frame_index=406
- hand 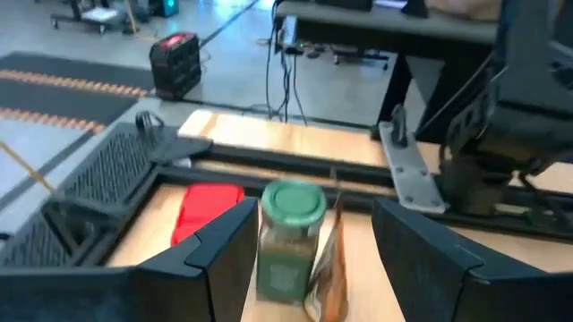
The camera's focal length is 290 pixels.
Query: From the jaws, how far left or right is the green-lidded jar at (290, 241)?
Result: Left by 1 centimeter
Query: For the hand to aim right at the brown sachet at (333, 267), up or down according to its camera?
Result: Down
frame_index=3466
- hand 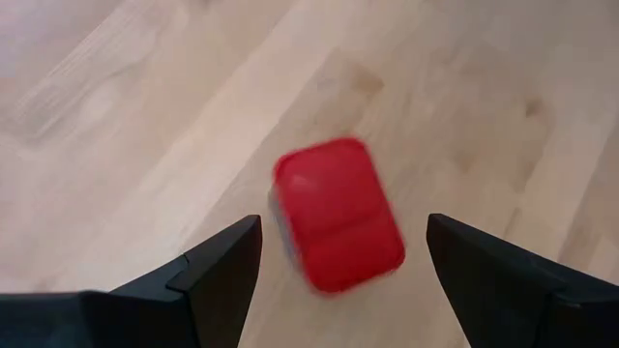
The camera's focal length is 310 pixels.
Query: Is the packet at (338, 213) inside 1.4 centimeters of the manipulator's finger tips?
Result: No
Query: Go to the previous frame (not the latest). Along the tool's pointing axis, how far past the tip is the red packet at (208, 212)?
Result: About 9 centimeters
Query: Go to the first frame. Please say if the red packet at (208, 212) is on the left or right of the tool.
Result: Left
